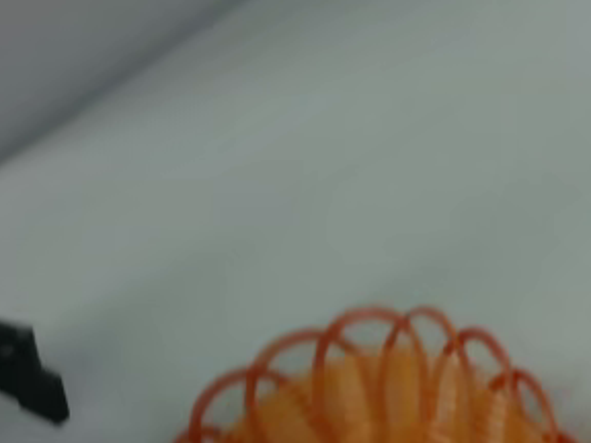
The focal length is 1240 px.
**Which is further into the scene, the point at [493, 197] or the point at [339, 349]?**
the point at [493, 197]

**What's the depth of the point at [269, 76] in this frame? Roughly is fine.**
31 inches

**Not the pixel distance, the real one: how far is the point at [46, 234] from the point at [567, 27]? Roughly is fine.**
13 inches

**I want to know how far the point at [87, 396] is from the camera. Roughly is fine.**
22 inches

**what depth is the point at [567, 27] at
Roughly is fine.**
25 inches

